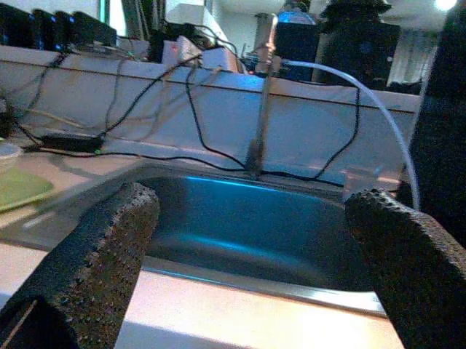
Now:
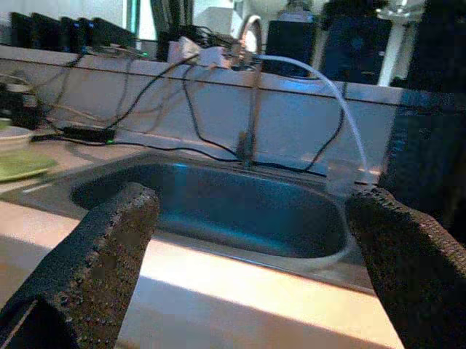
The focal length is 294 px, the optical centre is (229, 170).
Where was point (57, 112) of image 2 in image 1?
[32, 118]
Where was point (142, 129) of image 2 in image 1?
[134, 137]
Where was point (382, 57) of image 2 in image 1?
[390, 62]
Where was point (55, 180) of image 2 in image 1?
[57, 207]
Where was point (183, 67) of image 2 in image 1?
[184, 70]
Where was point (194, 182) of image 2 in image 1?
[201, 195]
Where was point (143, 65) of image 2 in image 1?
[135, 67]
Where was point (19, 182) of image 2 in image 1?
[15, 213]
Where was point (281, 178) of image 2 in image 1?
[294, 189]
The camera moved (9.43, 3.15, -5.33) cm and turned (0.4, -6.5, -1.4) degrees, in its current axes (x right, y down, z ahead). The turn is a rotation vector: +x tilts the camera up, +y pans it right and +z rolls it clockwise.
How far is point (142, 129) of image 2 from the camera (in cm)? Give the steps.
Match in image 1: (134, 137)
Lens distortion: small
With the camera's turn undone = (134, 137) rotated by (-0.4, 6.5, 1.4) degrees = (171, 138)
Disparity in x = 171 - 142 = 29 px
Pixels from centre = 171 - 229 = -58 px
Depth = (focal length * move right - pixels from centre * move ahead) / disparity = (294 * 9.43 - (-58) * (-5.33)) / 29 = (2772.42 - 309.14) / 29 = 2463.28 / 29 = 84.9 cm
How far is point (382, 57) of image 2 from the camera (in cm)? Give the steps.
Match in image 1: (390, 62)
Lens distortion: small
With the camera's turn undone = (390, 62) rotated by (-0.4, 6.5, 1.4) degrees = (439, 61)
Disparity in x = 439 - 382 = 57 px
Pixels from centre = 439 - 229 = 210 px
Depth = (focal length * move right - pixels from centre * move ahead) / disparity = (294 * 9.43 - 210 * (-5.33)) / 57 = (2772.42 - (-1119.3)) / 57 = 3891.72 / 57 = 68.3 cm
